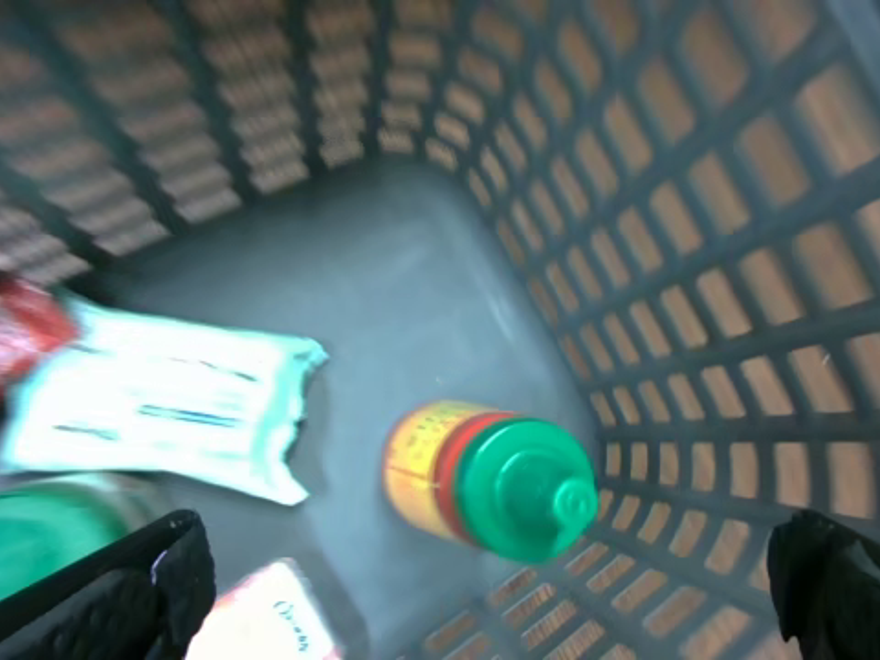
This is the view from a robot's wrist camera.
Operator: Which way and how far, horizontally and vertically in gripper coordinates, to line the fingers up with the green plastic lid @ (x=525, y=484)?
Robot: right 0.7 centimetres and down 3.5 centimetres
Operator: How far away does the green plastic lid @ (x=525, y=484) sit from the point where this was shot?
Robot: 15.9 centimetres
